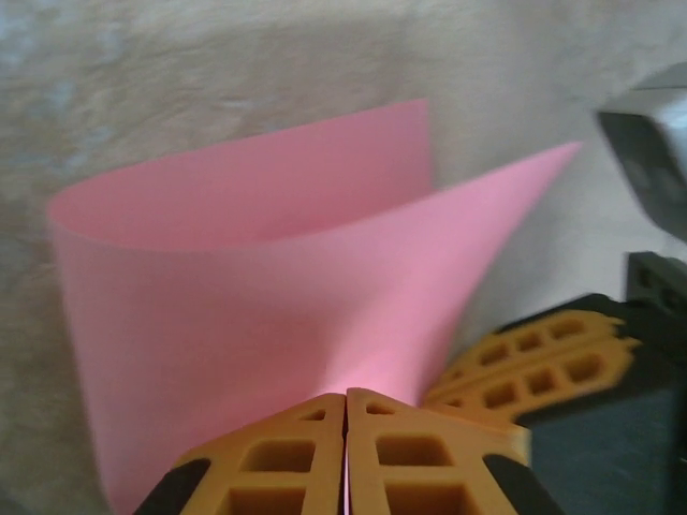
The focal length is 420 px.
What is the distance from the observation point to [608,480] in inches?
4.08

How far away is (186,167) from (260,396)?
2.01 inches

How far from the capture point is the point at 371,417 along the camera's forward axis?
0.248 ft

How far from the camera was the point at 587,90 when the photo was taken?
7.19 inches

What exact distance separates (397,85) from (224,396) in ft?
0.274

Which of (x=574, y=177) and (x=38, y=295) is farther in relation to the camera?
(x=574, y=177)

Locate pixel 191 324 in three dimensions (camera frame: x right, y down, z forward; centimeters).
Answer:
(-2.7, 1.3, 7.8)

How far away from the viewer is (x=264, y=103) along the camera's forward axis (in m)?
0.082

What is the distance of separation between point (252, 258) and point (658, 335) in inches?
4.27

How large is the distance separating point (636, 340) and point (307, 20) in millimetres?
115

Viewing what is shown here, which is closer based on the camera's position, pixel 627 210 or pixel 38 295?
pixel 38 295

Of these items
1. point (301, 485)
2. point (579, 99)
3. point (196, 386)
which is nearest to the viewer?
point (301, 485)

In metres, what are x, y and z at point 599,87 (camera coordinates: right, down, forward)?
(0.120, -0.077, 0.190)

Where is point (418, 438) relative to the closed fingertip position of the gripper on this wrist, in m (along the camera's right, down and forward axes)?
(0.013, -0.003, -0.023)

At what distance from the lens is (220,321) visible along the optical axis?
0.081 m

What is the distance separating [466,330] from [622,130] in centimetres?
7.9

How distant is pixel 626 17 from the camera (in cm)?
19.6

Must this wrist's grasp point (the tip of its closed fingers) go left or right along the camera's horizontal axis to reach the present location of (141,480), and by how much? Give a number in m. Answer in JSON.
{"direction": "left", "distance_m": 0.038}

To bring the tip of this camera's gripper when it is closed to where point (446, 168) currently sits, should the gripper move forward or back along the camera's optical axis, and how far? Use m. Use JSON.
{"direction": "forward", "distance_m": 0.031}

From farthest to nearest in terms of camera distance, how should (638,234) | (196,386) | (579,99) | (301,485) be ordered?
(638,234) > (579,99) > (196,386) > (301,485)

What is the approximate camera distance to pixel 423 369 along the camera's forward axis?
5.18 inches

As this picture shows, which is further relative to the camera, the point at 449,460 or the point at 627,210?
the point at 627,210

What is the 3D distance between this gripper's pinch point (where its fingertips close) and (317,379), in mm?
11

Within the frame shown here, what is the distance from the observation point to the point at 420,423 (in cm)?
7.4

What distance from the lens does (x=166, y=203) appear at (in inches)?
2.87

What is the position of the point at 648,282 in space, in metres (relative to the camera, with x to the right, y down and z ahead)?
(0.103, 0.009, 0.138)
